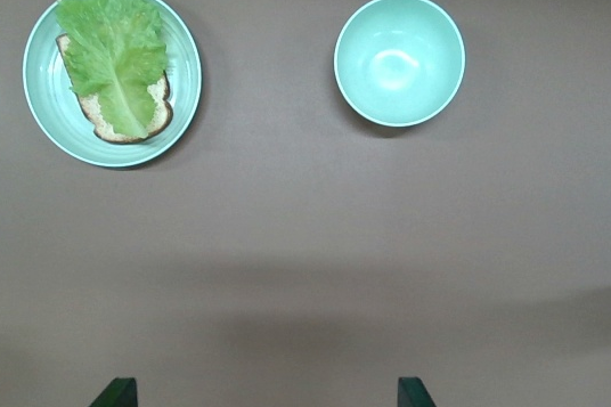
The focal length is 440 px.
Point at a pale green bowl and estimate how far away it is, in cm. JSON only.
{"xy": [400, 49], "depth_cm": 49.1}
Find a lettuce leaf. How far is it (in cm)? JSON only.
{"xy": [116, 50], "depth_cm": 47.3}
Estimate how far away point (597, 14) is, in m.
0.496
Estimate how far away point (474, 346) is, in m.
0.535
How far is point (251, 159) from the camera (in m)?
0.517
